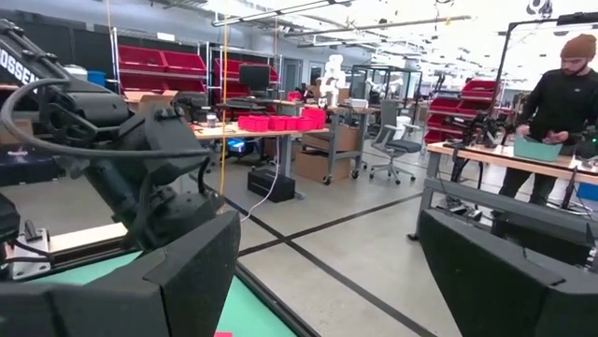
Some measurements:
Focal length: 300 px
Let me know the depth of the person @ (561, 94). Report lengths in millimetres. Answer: Around 2098 millimetres.
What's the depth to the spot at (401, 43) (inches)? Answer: The spot at (401, 43) sits about 204.7 inches away.
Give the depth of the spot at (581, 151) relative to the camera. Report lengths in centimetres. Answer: Close to 209.6 centimetres.
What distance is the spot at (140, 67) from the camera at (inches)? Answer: 146.5 inches or so.
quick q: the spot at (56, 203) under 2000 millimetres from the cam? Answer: nope
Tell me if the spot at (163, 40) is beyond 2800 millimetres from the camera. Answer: yep
